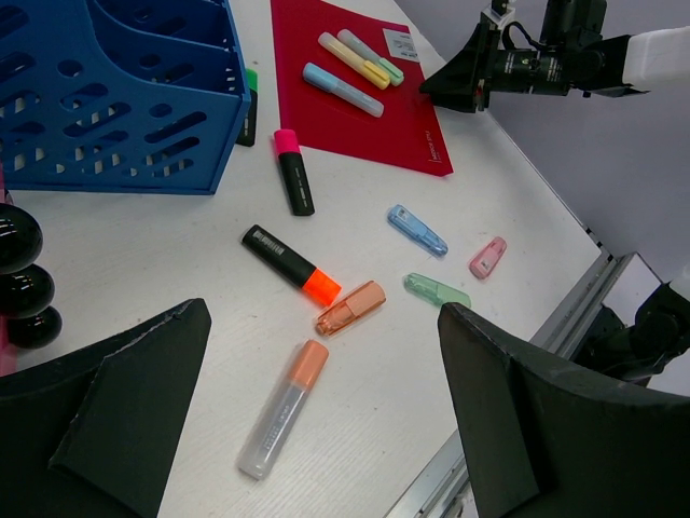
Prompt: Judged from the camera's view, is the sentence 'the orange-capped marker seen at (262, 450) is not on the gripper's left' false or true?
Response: False.

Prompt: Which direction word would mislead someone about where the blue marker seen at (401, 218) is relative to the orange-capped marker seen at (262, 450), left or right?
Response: Left.

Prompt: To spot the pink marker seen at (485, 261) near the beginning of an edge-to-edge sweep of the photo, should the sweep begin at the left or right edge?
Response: Right.

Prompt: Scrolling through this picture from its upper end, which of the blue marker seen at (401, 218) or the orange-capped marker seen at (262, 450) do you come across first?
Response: The blue marker.

